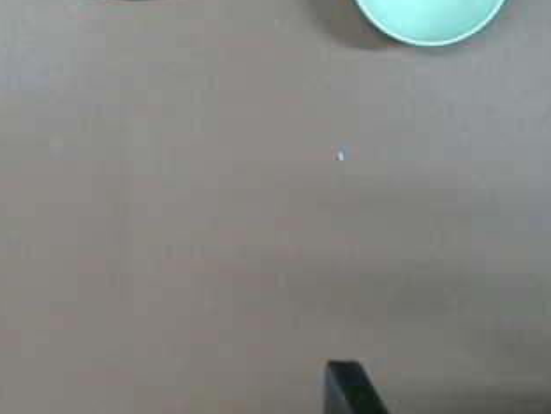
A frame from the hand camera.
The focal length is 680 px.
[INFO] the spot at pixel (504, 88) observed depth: 647mm
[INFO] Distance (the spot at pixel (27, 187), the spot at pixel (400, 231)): 343mm
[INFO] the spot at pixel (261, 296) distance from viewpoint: 644mm
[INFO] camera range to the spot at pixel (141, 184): 611mm
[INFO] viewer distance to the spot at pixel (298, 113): 623mm
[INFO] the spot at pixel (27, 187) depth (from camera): 597mm
